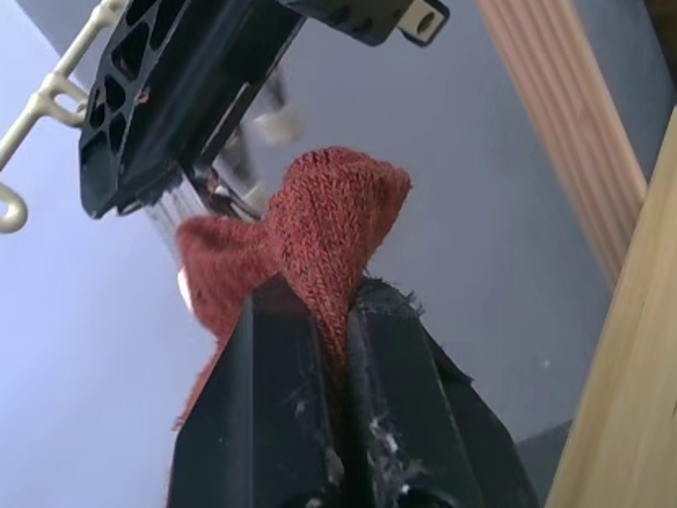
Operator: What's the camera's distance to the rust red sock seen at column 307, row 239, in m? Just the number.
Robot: 0.085
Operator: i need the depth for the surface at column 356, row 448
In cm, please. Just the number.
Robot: 6.7
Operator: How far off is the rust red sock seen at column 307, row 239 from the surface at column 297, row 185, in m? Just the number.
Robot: 0.009
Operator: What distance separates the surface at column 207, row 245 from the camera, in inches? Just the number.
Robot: 4.2
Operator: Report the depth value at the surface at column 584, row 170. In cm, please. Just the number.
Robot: 42.3
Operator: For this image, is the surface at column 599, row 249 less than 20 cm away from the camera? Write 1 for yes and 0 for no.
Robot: 0
